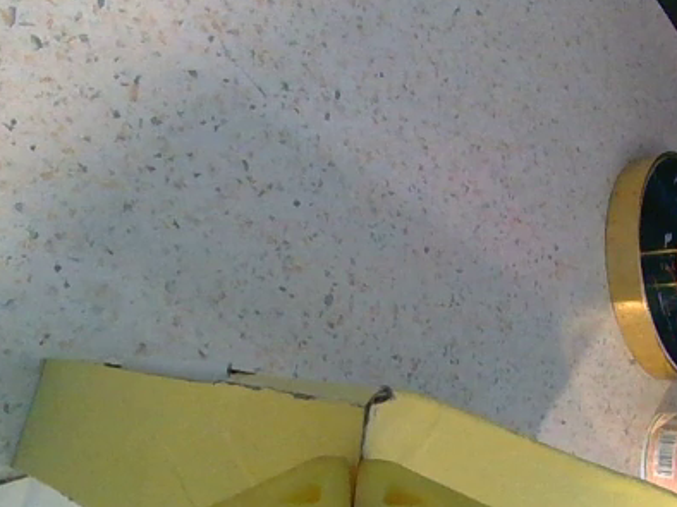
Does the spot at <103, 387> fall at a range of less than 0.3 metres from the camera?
yes

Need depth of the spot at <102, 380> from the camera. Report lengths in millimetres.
161

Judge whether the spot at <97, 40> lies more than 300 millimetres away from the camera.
no

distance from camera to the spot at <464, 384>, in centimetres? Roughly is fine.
31

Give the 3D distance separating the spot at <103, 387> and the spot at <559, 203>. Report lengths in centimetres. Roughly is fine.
29

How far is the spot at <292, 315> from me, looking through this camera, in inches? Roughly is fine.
10

